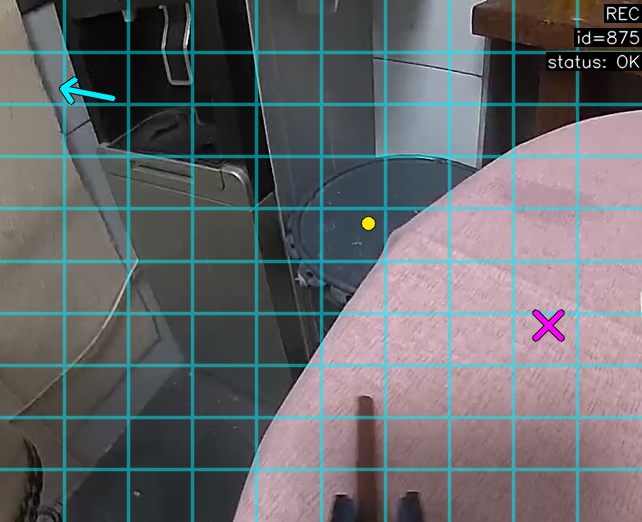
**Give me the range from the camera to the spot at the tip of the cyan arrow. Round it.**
65 centimetres.

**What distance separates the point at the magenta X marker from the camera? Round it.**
16 centimetres.

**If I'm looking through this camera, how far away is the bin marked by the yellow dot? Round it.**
63 centimetres.

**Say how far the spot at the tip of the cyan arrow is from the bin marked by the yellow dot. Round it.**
49 centimetres.

